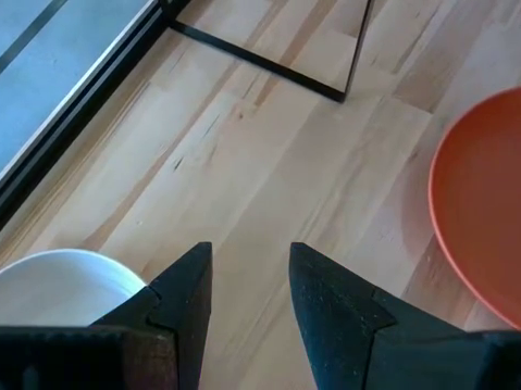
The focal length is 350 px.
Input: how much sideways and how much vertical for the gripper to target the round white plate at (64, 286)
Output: 14.7 cm left and 12.0 cm down
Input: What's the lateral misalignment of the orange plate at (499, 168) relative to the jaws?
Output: 20.5 cm right
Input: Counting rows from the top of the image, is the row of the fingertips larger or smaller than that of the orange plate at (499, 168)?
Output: larger
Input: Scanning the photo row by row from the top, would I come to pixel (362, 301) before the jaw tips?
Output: no
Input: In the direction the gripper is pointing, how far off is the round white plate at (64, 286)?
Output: ~16.1 cm
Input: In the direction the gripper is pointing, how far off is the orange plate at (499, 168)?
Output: ~16.8 cm
